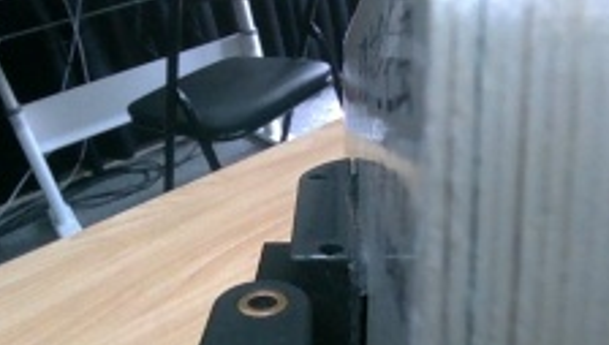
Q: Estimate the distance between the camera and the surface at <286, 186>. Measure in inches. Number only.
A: 18.0
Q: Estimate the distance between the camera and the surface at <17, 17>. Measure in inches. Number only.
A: 70.1
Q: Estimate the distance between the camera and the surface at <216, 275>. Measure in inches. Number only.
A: 14.5
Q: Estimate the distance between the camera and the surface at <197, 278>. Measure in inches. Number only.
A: 14.6
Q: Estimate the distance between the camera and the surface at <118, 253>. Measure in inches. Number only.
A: 16.5
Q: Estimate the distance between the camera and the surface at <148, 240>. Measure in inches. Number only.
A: 16.8
